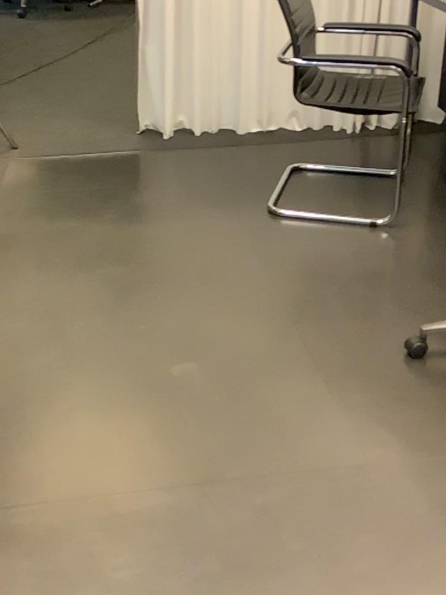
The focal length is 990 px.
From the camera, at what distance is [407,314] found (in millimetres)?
3080

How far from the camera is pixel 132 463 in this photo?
2.42m

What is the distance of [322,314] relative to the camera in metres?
3.08

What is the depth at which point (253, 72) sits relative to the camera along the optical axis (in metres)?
4.50

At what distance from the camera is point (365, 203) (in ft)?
12.7

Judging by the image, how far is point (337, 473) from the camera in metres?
2.40

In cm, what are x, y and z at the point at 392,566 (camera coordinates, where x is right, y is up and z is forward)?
(35, -55, 212)

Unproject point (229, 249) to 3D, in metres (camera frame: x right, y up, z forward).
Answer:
(0.03, 0.17, 3.49)

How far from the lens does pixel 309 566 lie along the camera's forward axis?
2.12 meters

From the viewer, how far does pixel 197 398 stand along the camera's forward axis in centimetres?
267

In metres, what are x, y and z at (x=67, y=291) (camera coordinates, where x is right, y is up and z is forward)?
(-0.50, 0.02, 3.19)

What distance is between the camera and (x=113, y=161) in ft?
14.0
